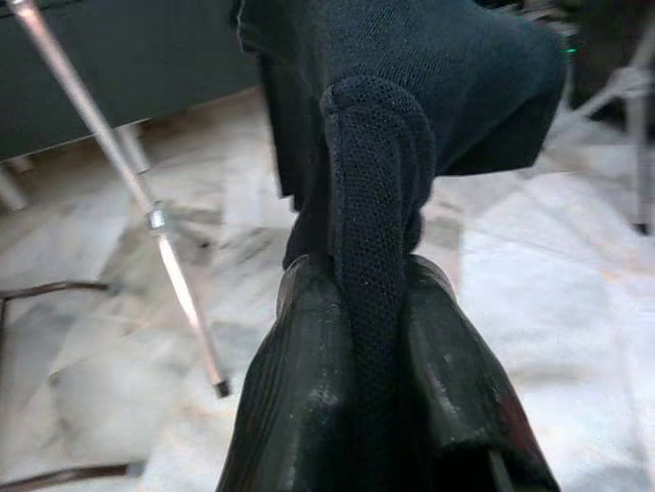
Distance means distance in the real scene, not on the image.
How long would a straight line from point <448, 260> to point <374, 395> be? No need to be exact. 992mm
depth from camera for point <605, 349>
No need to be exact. 840mm
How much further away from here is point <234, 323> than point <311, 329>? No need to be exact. 895mm
